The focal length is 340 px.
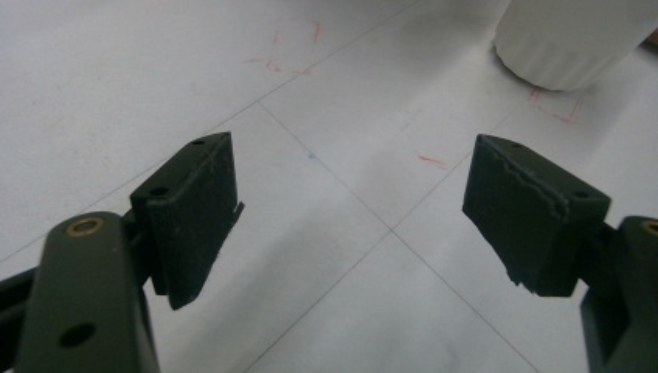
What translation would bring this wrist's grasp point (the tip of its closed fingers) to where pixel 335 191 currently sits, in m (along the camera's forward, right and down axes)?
(0.043, -0.002, 0.007)

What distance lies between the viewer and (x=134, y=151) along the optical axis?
6.01 inches

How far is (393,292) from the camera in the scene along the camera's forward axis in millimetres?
132

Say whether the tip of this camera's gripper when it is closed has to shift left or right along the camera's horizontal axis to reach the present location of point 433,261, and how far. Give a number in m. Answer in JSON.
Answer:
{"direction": "right", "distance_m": 0.038}

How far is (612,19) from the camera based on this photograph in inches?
5.58

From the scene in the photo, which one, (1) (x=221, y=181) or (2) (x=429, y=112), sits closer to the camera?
(1) (x=221, y=181)

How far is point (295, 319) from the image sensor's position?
0.124 m

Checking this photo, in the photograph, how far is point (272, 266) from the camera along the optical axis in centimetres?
13.3

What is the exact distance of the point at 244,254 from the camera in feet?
0.442

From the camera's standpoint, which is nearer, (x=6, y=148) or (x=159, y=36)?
(x=6, y=148)

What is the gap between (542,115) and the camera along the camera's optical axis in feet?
0.586

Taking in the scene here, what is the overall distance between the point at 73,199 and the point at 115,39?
9.8 cm

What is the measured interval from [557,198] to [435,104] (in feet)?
0.393

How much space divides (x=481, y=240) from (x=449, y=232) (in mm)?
14

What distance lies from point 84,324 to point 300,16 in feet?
0.648

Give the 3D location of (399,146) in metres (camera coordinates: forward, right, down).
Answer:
(0.164, 0.034, -0.019)

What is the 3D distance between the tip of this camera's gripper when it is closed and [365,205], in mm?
44

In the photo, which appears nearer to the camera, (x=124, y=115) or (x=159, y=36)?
(x=124, y=115)

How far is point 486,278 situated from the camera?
137mm

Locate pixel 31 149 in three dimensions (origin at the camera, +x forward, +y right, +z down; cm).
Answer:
(14.9, -13.3, -1.6)

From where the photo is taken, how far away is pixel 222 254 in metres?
0.134

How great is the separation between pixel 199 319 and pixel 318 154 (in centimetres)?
8.5

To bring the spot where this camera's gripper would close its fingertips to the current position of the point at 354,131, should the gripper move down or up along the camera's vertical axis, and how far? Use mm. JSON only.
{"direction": "up", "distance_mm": 23}

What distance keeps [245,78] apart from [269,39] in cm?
3.2

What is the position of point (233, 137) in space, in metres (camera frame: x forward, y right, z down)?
(0.161, -0.046, -0.024)

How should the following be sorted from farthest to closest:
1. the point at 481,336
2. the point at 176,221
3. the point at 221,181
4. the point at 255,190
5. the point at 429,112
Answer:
the point at 429,112, the point at 255,190, the point at 481,336, the point at 221,181, the point at 176,221

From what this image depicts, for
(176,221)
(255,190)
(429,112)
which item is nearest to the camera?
(176,221)
